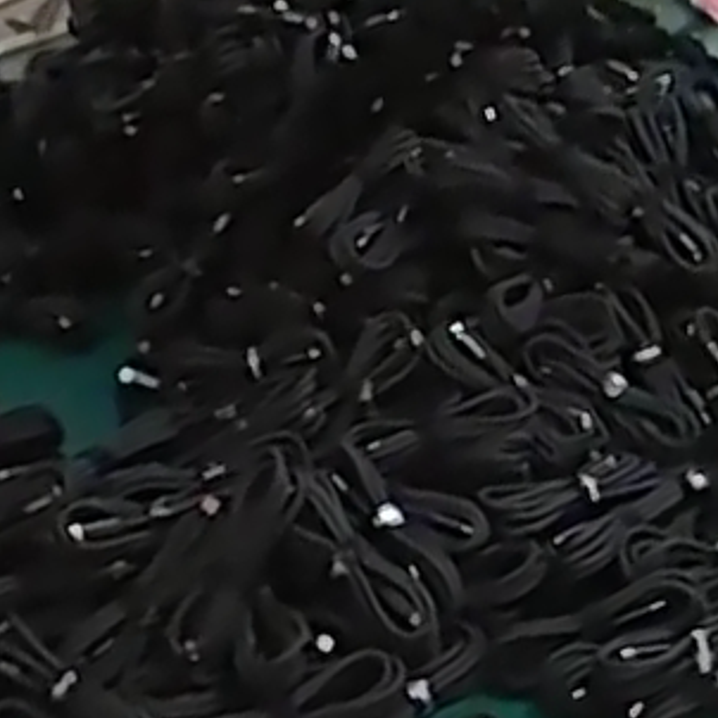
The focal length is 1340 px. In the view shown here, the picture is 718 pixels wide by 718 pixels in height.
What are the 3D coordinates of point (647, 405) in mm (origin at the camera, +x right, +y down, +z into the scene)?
(169, 27, 777)

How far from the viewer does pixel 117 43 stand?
0.963 metres

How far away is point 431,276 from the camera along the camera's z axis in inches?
32.76

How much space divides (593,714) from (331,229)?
1.087ft

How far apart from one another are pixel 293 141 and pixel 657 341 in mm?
267

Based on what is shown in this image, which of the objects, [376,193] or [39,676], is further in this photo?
[376,193]

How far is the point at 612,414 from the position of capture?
30.71 inches

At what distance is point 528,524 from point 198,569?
0.557ft

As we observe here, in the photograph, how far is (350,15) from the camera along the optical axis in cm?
99.4

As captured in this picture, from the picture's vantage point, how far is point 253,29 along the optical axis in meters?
0.909

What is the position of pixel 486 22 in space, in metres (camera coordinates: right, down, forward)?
(0.100, -0.263, 1.037)

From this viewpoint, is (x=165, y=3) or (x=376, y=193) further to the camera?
(x=165, y=3)

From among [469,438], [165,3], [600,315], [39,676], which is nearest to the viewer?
[39,676]

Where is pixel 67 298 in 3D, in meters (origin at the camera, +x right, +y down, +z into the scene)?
(-0.202, -0.043, 0.938)

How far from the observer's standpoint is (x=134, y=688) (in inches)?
25.93

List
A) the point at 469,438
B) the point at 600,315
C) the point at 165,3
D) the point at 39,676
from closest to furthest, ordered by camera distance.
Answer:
the point at 39,676, the point at 469,438, the point at 600,315, the point at 165,3

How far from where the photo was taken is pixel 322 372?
2.614ft

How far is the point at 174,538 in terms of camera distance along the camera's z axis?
683 millimetres

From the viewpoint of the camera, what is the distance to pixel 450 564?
675 mm

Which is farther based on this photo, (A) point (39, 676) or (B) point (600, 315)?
(B) point (600, 315)

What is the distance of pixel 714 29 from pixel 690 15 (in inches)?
1.36

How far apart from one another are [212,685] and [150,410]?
211 millimetres

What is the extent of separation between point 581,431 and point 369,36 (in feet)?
1.164
